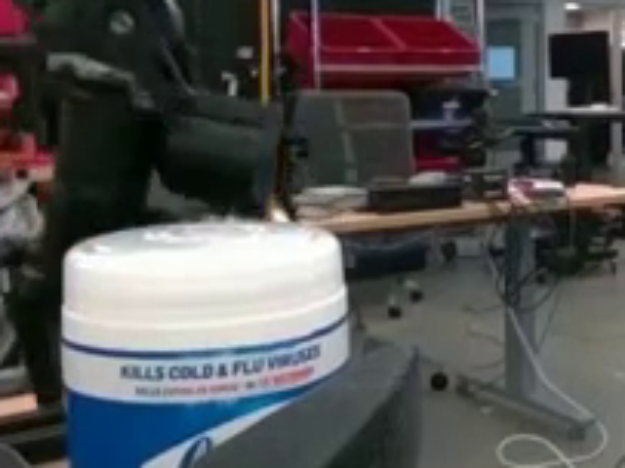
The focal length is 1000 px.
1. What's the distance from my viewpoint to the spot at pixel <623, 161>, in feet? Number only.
14.8
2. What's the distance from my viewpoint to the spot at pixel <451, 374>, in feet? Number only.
10.2
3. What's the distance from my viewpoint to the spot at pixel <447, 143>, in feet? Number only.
11.8
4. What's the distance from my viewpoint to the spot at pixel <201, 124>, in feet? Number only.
2.1
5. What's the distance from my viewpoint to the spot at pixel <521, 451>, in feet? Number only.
8.2
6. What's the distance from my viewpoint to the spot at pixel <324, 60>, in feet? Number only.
12.0
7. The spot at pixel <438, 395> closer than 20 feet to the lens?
Yes
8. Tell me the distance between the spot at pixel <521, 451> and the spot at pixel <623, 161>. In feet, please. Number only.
7.8
